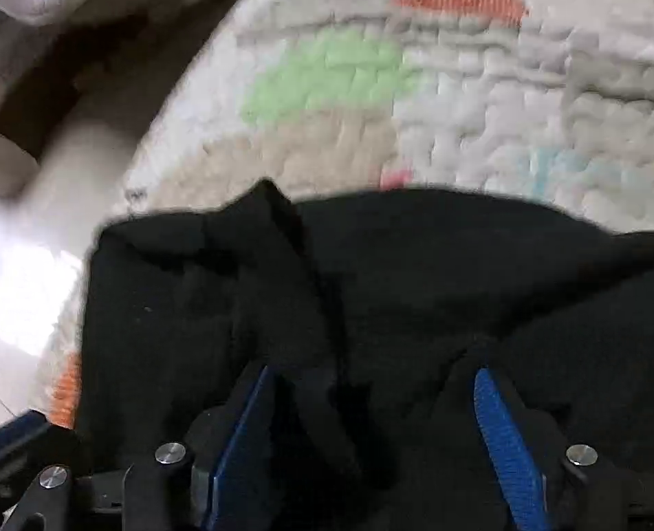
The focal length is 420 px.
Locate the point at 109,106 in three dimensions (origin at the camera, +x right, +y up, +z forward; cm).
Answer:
(-58.0, 40.5, 94.5)

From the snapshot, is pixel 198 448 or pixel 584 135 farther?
pixel 584 135

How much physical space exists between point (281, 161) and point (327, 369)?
0.385 feet

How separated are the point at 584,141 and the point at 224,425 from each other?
0.203 metres

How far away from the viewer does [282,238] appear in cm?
14.6

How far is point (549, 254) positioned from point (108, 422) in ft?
0.562

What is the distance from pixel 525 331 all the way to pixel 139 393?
5.40 inches

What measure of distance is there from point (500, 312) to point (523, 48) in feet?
0.540

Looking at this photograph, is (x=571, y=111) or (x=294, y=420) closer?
(x=294, y=420)

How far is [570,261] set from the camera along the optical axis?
127mm

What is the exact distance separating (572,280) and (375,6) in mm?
225

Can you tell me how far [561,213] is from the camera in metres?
0.141

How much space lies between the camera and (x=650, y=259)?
0.124 metres

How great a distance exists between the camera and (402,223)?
0.154m

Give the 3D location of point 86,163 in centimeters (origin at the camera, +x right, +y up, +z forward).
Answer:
(-57.0, 23.4, 85.9)

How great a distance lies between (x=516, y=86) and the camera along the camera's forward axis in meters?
0.200

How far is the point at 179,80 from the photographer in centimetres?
90.8

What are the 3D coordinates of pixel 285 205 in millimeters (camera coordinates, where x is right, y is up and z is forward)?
(-16, 22, 157)

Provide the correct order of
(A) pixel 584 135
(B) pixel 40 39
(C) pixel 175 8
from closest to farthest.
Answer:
(A) pixel 584 135
(B) pixel 40 39
(C) pixel 175 8

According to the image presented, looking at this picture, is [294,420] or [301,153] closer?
[294,420]

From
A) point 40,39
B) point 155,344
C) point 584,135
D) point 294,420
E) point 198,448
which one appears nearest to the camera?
point 198,448

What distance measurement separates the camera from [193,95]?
0.268m

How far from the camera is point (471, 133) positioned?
0.193 meters
